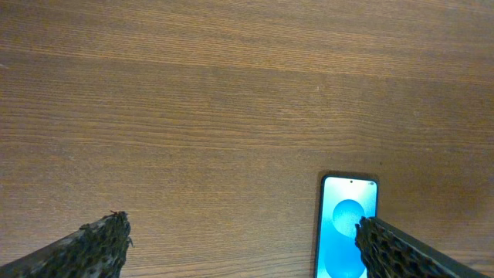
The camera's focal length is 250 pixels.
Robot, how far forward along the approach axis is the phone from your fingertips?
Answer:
The phone is 19.2 cm ahead.
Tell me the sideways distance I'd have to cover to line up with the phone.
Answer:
13.2 cm right.
